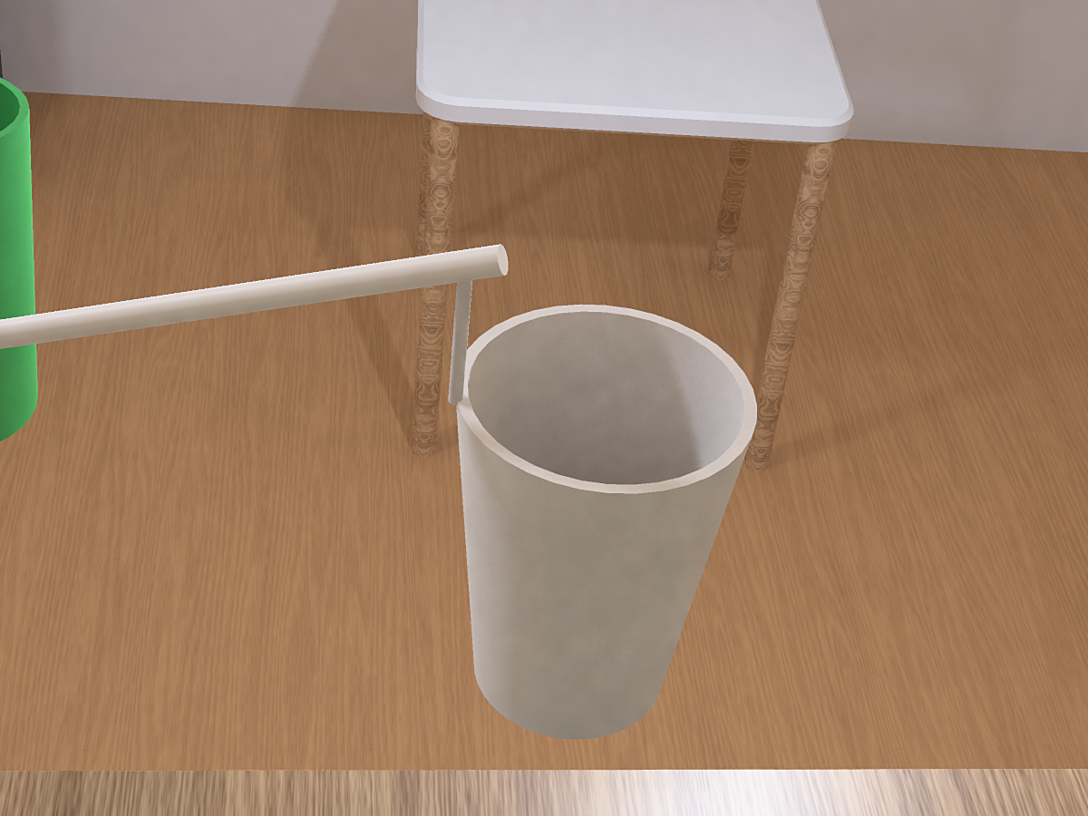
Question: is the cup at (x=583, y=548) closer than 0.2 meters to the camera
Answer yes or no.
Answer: No.

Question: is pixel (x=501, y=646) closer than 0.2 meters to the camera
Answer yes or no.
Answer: No.

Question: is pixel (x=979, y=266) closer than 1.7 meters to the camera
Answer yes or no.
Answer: No.

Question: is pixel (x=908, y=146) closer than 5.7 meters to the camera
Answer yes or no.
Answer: Yes.

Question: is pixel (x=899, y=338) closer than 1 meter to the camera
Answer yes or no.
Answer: No.

